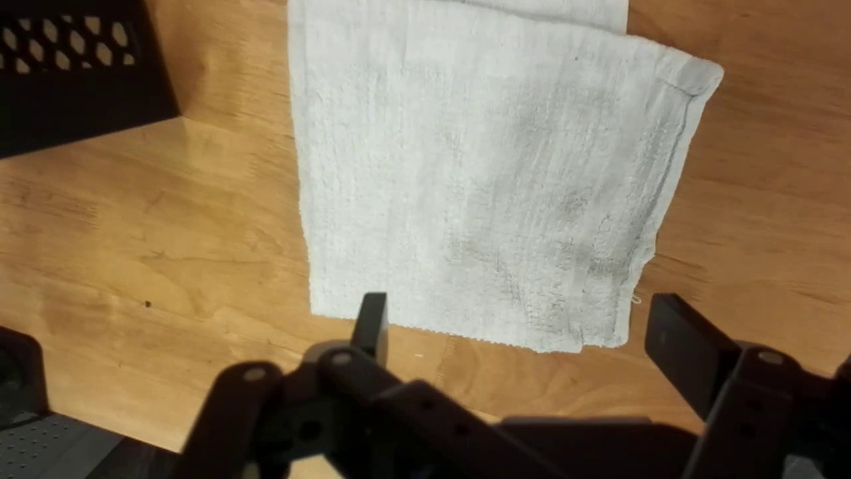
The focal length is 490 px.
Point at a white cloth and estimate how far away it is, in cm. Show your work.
Location: (494, 124)
Opposite edges: (300, 175), (679, 175)
Apparent size = 679 − 300 = 379 px
Real size ≈ 22.1 cm
Depth = focal length × real size ÷ apparent size = 490 × 22.1 ÷ 379 = 28.6 cm
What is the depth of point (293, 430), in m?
0.111
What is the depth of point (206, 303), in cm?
36.4
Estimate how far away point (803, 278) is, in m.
0.280
